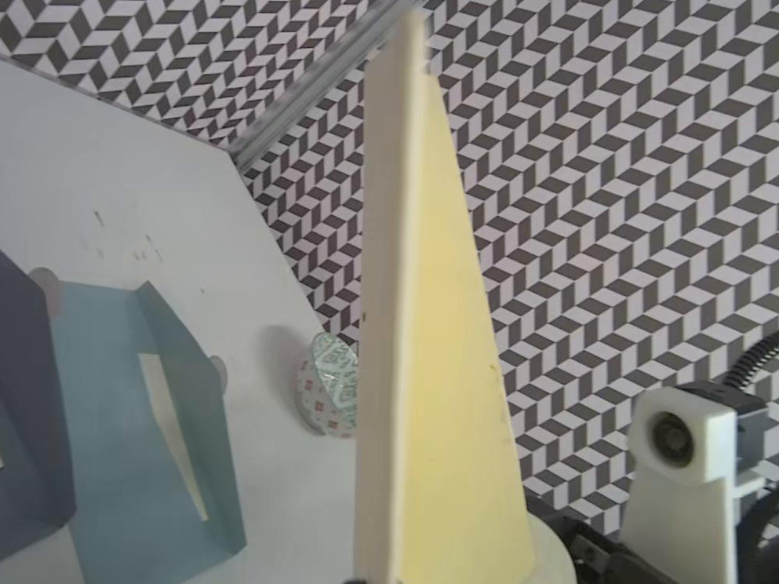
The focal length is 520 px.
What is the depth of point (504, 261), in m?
0.703
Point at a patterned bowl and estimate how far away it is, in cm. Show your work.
Position in the image: (327, 410)
Edges: (323, 432), (330, 333)
Span in the image = √((330 - 323)² + (432 - 333)²) = 99 px
Real span ≈ 10.8 cm
Distance = focal length × real span / span in the image = 520 × 10.8 / 99 = 56.7 cm
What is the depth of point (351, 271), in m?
0.789
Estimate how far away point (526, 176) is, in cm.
69.3
